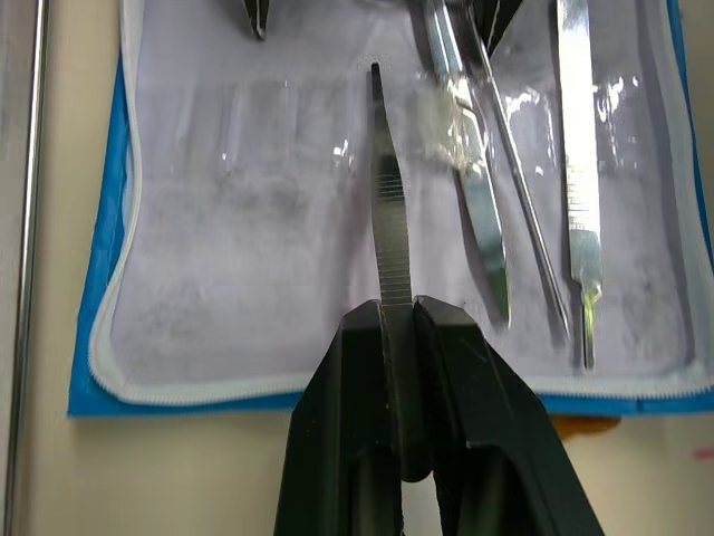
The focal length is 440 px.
(1) Give me the range from the camera to the point at (374, 56). (Unit: cm) No need to be exact. Digits only.
Solution: 14
(2) Report the point-to-point distance between the point at (459, 96) and the point at (374, 56). (Unit: cm) No need to be exact. Digits only.
Solution: 3
(3) What is the distance between the camera and the point at (479, 133)? (Unit: cm) No need to be exact. Digits only.
Solution: 13
(4) Please estimate how far the point at (479, 133) lies from the point at (687, 89). (Unit: cm) No need to be exact. Digits only.
Solution: 7
(5) At what distance from the camera does the point at (233, 211) appear? (Unit: cm) No need to be exact. Digits only.
Solution: 13
